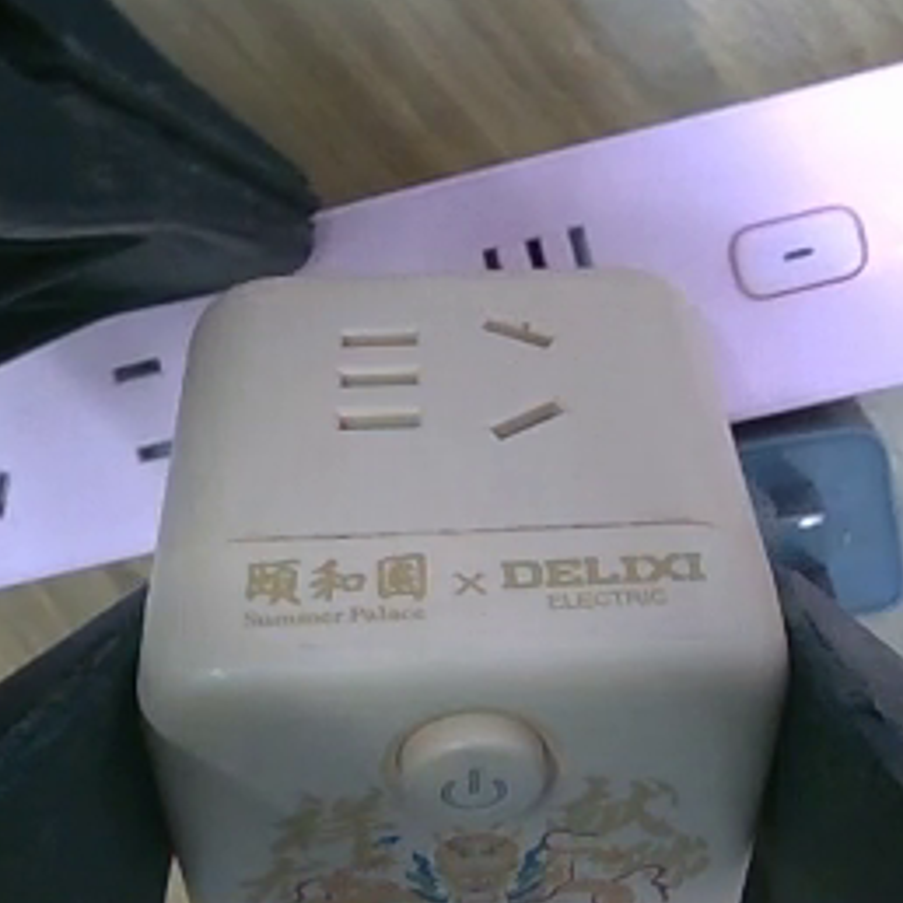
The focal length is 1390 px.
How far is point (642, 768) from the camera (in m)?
0.12
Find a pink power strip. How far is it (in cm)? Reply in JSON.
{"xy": [873, 232], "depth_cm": 19.2}
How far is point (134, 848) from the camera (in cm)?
12.3
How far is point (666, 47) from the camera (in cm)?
21.5
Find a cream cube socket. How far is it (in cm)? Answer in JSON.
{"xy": [460, 680], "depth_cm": 11.4}
